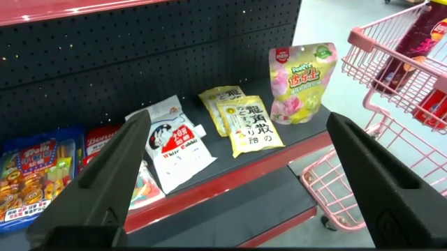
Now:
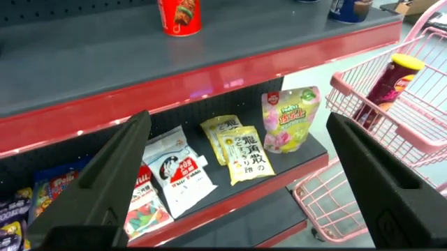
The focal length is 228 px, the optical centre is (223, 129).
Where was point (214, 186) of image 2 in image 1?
[213, 158]
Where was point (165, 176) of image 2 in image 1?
[156, 146]
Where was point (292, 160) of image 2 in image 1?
[303, 131]
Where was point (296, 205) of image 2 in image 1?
[304, 190]
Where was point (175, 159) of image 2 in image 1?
[168, 127]
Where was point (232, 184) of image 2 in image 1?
[235, 156]
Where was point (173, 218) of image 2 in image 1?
[164, 193]
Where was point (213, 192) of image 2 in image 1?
[212, 165]
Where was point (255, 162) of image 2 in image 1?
[261, 132]
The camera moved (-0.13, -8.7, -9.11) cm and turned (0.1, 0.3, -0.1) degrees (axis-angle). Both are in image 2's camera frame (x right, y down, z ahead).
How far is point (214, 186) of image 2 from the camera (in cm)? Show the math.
Same point in image 1: (213, 158)
Lens distortion: small
Without the rotation = (213, 158) rotated by (-0.1, -0.3, 0.1) degrees = (212, 158)
Parallax in y = 158 − 186 = -28 px
Pixels from centre = 158 − 129 = 29 px
Depth = (focal length × move down − pixels from centre × move ahead) / parallax = (228 × (-8.7) − 29 × (-9.11)) / (-28) = (-1983.6 − (-264.19)) / (-28) = -1719.41 / (-28) = 61.4 cm
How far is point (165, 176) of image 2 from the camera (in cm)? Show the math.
Same point in image 1: (156, 146)
Lens distortion: small
Without the rotation = (156, 146) rotated by (-0.1, -0.3, 0.1) degrees = (155, 146)
Parallax in y = 146 − 176 = -30 px
Pixels from centre = 146 − 129 = 17 px
Depth = (focal length × move down − pixels from centre × move ahead) / parallax = (228 × (-8.7) − 17 × (-9.11)) / (-30) = (-1983.6 − (-154.87)) / (-30) = -1828.73 / (-30) = 61.0 cm
